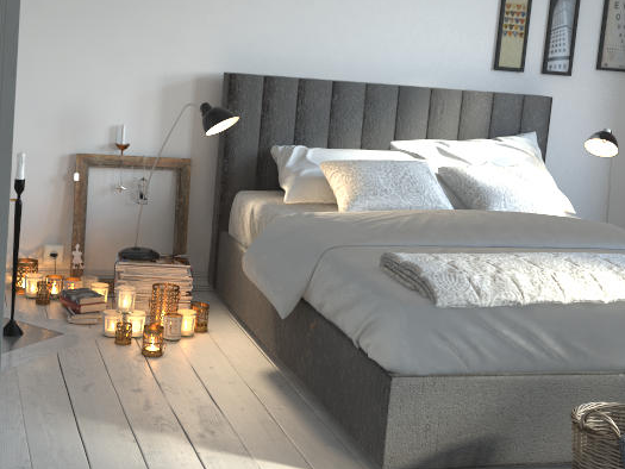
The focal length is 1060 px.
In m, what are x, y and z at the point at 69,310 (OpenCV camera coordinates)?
(-1.00, 0.31, 4.37)

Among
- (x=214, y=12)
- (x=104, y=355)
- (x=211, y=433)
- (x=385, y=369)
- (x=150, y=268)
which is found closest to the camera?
(x=385, y=369)

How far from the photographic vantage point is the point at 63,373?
3.72 meters

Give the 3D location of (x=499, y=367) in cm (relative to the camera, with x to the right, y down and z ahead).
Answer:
(54, 38, 312)

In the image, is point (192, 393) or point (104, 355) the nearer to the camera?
point (192, 393)

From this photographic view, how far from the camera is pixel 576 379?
3191 mm

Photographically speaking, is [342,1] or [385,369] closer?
[385,369]

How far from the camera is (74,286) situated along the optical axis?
4602mm

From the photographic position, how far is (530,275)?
3207 millimetres

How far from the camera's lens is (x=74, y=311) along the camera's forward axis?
14.3 ft

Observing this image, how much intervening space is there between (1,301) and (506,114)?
14.4 feet

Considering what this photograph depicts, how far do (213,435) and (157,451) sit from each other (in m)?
0.23

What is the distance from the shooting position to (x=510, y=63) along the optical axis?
5346 mm

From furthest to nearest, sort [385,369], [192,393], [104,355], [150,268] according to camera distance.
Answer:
[150,268], [104,355], [192,393], [385,369]

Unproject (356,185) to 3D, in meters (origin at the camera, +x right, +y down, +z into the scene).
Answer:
(0.18, -0.20, 4.33)

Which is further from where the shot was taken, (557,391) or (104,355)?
(104,355)

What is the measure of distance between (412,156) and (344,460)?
199cm

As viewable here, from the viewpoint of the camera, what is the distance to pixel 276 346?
4003mm

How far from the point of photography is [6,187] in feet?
3.45

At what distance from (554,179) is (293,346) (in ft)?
7.57

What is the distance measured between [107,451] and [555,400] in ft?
4.34

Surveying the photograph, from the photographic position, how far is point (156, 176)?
16.1 feet

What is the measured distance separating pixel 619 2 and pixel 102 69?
8.85ft
